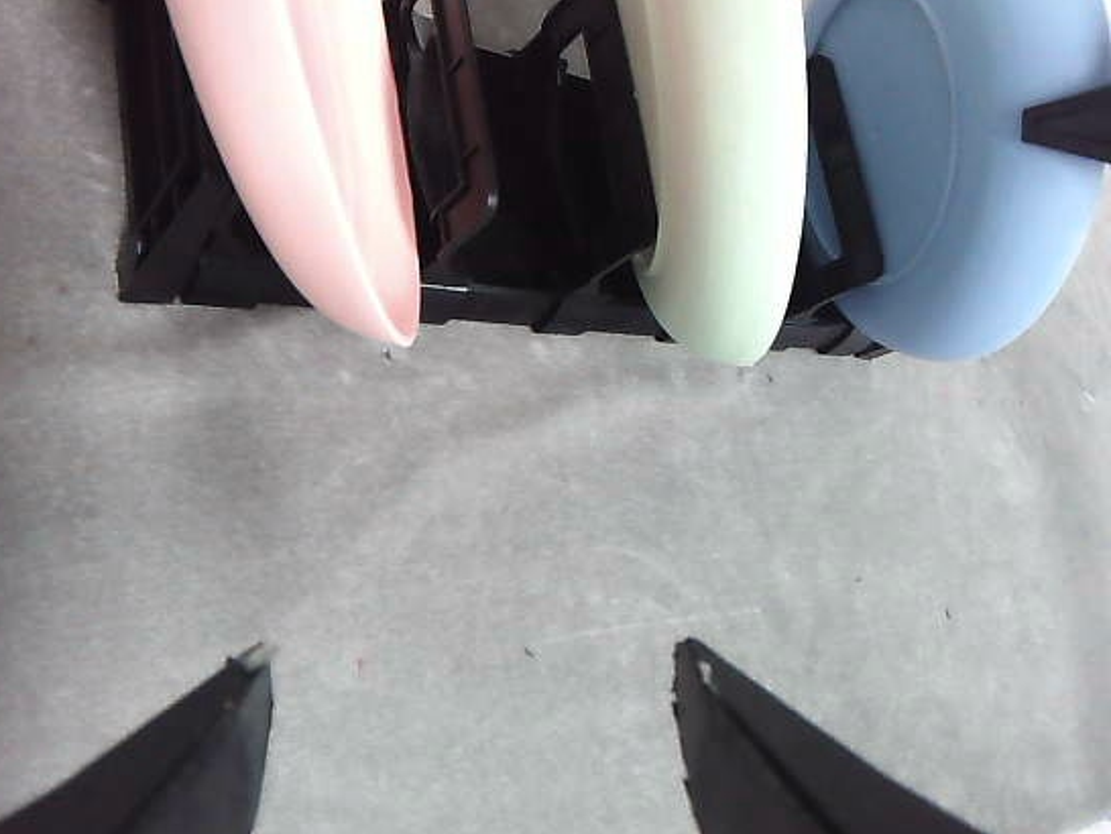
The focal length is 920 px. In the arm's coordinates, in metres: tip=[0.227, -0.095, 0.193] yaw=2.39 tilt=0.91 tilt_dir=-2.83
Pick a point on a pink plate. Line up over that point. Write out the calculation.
Pink plate: at (281, 37)
Where the gripper would land: (153, 763)
Offset right in the image ~ -0.030 m (as if seen from straight overhead; perspective puts the point's pixel right of the landing spot)
Offset up in the image ~ 0.113 m
Image right, in the arm's axes = (cos(yaw), sin(yaw)) = (cos(2.39), sin(2.39)) = (-0.731, 0.683)
Image up, in the arm's axes = (-sin(yaw), cos(yaw)) = (-0.683, -0.731)
Move = offset right * image right + offset up * image up = -0.030 * (-0.731, 0.683) + 0.113 * (-0.683, -0.731) = (-0.055, -0.103) m
Target = tip + move = (0.227, -0.095) + (-0.055, -0.103) = (0.172, -0.198) m
Length of the move = sqrt((-0.055)**2 + (-0.103)**2) = 0.117 m
Lined up already (within 0.02 m)? 0.117 >= 0.02, so no
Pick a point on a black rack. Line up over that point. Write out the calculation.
Black rack: at (530, 165)
Where the gripper would land: (153, 763)
Offset right in the image ~ 0.108 m
Offset up in the image ~ 0.229 m
Image right, in the arm's axes = (cos(yaw), sin(yaw)) = (cos(2.39), sin(2.39)) = (-0.731, 0.683)
Image up, in the arm's axes = (-sin(yaw), cos(yaw)) = (-0.683, -0.731)
Move = offset right * image right + offset up * image up = 0.108 * (-0.731, 0.683) + 0.229 * (-0.683, -0.731) = (-0.235, -0.094) m
Target = tip + move = (0.227, -0.095) + (-0.235, -0.094) = (-0.008, -0.189) m
Length of the move = sqrt((-0.235)**2 + (-0.094)**2) = 0.253 m
Lined up already (within 0.02 m)? 0.253 >= 0.02, so no
